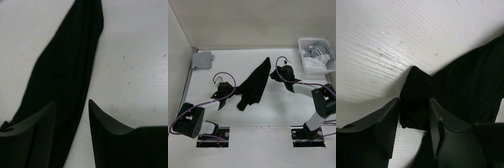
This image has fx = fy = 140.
1. So how far away from us is the clothes at (65, 66) in this picture?
about 0.256 m
2. What's the depth of the spot at pixel (95, 31) in this frame?
about 0.231 m
3. How long would a straight line from the spot at pixel (65, 45) to the clothes at (65, 66) be?
about 0.040 m
4. Of the spot at pixel (161, 50) and the spot at pixel (52, 57), which is a longer way from the camera?
the spot at pixel (52, 57)
